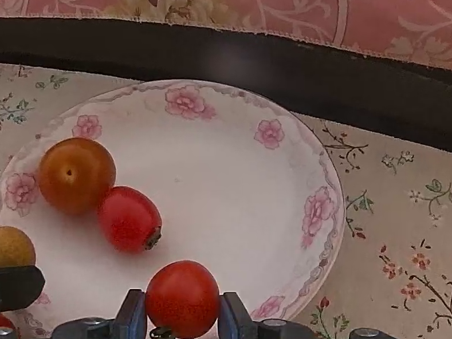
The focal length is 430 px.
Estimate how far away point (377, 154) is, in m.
0.253
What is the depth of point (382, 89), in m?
0.248
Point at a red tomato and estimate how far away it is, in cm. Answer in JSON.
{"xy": [129, 219], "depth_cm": 20.4}
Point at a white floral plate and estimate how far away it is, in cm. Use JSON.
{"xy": [244, 185], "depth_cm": 23.8}
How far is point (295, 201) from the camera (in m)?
0.219
